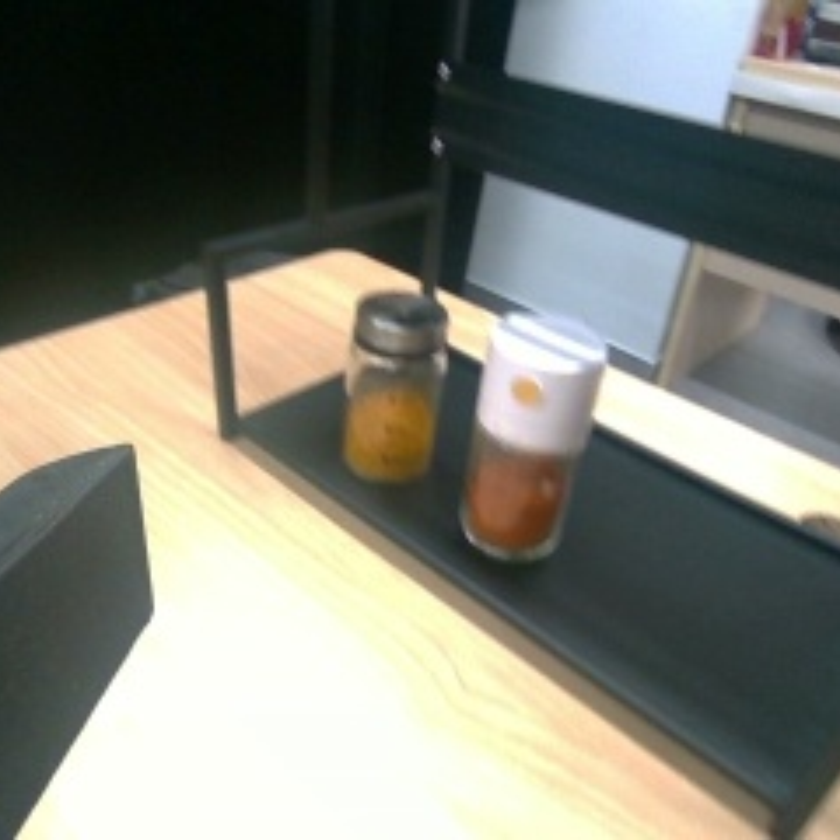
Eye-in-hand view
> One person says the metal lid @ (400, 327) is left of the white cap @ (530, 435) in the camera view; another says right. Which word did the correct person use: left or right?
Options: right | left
left
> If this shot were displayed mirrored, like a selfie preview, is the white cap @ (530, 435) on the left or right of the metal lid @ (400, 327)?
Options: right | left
left
